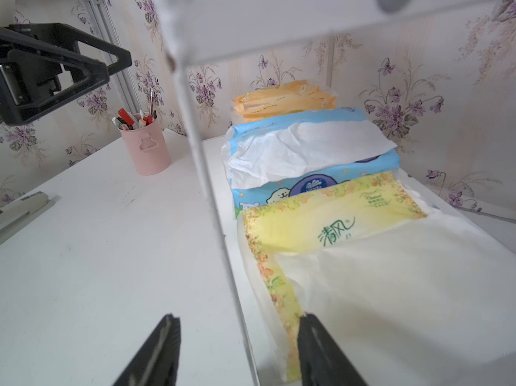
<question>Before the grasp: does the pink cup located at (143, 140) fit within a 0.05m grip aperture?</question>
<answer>no</answer>
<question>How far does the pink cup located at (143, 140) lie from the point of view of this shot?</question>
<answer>About 58.1cm from the camera.</answer>
